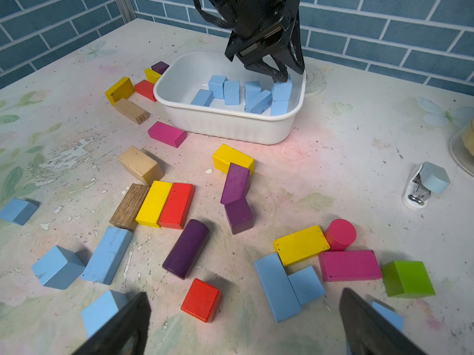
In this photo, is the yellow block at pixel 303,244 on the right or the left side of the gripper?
right
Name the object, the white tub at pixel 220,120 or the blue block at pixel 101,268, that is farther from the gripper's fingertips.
white tub
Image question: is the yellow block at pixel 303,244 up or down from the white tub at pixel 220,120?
down
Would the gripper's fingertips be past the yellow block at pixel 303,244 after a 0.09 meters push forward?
no
